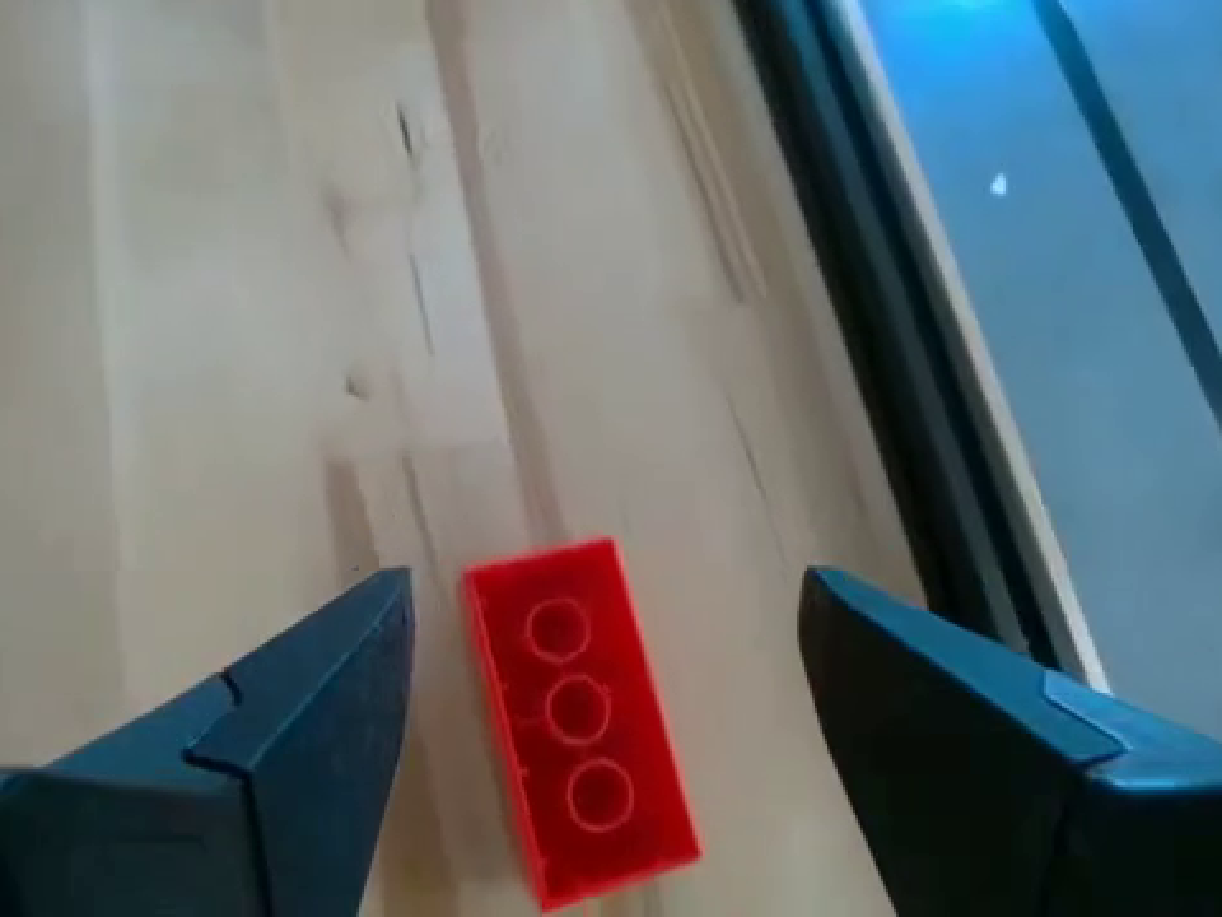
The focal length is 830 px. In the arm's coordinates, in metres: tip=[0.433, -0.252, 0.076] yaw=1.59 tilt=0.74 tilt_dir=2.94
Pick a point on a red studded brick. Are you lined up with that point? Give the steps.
Red studded brick: pixel (579, 722)
Going straight down, the gripper lands at: (534, 657)
Offset right in the image ≈ 0.009 m
Offset up in the image ≈ -0.012 m
Image right, in the arm's axes = (cos(yaw), sin(yaw)) = (cos(1.59), sin(1.59)) = (-0.019, 1.000)
Image up, in the arm's axes = (-sin(yaw), cos(yaw)) = (-1.000, -0.019)
Move = offset right × image right + offset up × image up = 0.009 × (-0.019, 1.000) + (-0.012) × (-1.000, -0.019) = (0.012, 0.009) m
New position = tip + move = (0.433, -0.252) + (0.012, 0.009) = (0.445, -0.243) m
Length of the move = √(0.012² + 0.009²) = 0.015 m
Lined up (within 0.02 m)? 0.015 < 0.02, so yes
